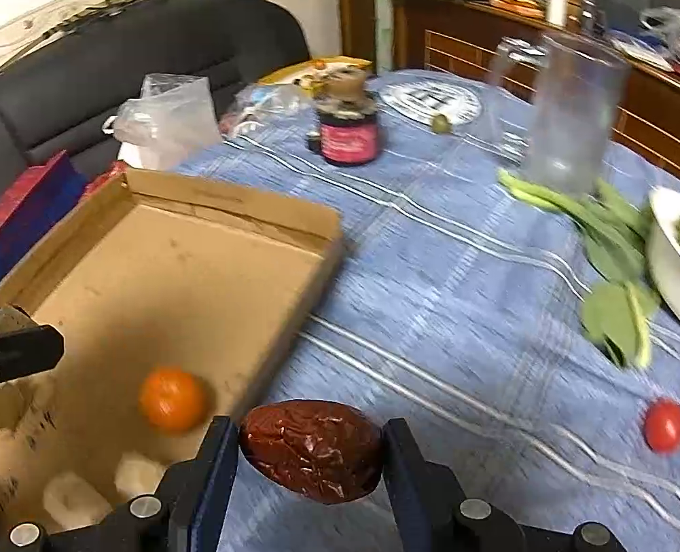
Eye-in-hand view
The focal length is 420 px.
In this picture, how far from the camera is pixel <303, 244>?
I'd estimate 28.4 cm.
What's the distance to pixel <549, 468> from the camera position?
Pixel <549, 468> sits about 17.7 cm away.
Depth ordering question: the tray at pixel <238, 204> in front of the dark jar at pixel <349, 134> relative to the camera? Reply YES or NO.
YES
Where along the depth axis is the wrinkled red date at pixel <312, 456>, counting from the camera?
About 9.8 cm from the camera.
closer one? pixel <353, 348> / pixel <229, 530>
Pixel <229, 530>.
